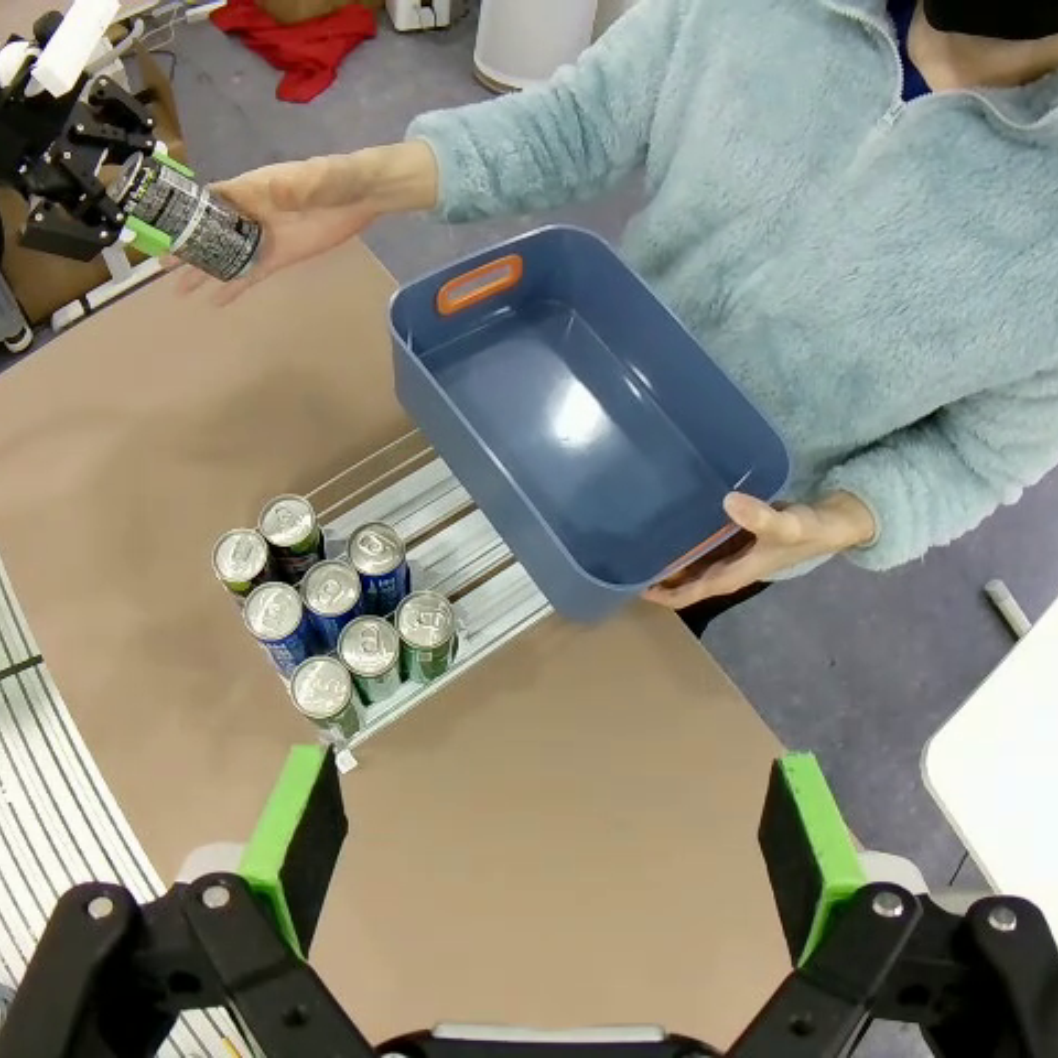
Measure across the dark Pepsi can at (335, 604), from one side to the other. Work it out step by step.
Actual size ≈ 5.9 cm
Opposite edges: (323, 563), (343, 629)
Size in the image = sqrt((343 - 323)^2 + (629 - 563)^2) = 69 px
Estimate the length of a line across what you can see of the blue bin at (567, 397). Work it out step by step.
Actual size ≈ 29.6 cm
Opposite edges: (467, 258), (693, 557)
Size in the image = sqrt((693 - 467)^2 + (557 - 258)^2) = 375 px
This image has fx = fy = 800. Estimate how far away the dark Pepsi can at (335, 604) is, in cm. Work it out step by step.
Distance = focal length * actual size / size in the image = 800 * 5.9 / 69 = 68.4 cm
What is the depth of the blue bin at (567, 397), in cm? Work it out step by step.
Distance = focal length * actual size / size in the image = 800 * 29.6 / 375 = 63.1 cm
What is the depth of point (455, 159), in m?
0.604
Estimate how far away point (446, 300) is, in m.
0.616
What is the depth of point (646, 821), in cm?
75.0
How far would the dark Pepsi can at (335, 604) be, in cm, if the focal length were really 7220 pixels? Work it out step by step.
Distance = focal length * actual size / size in the image = 7220 * 5.9 / 69 = 617.4 cm
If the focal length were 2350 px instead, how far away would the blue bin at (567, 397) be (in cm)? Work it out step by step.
Distance = focal length * actual size / size in the image = 2350 * 29.6 / 375 = 185.5 cm
